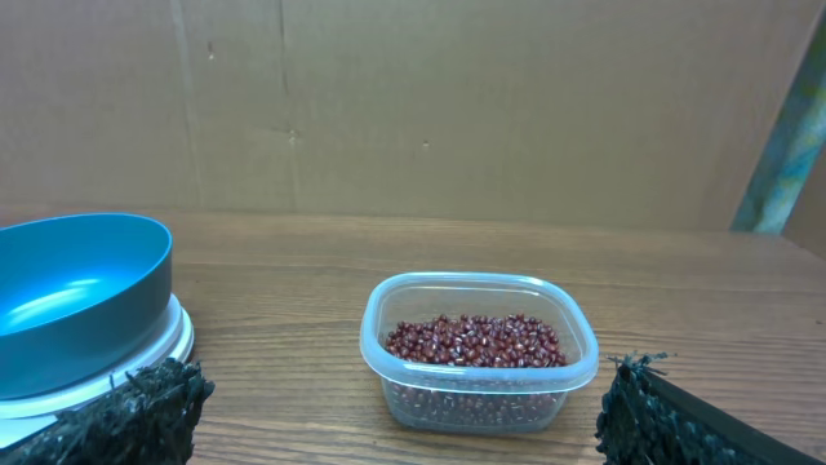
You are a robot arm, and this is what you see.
Projected onto the approach axis, the distance from the fingertips to the bowl at (84, 262) comes to 0.245 metres.
Relative to the jaws, the side-to-side position of the bowl at (84, 262) is 0.287 metres left.
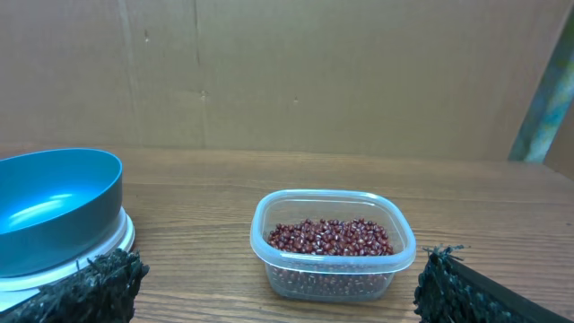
Projected onto the approach axis, the distance from the fingertips to the bowl at (60, 183) comes to 0.246 metres.
Relative to the jaws, the side-to-side position of the bowl at (60, 183) is 0.285 metres left.
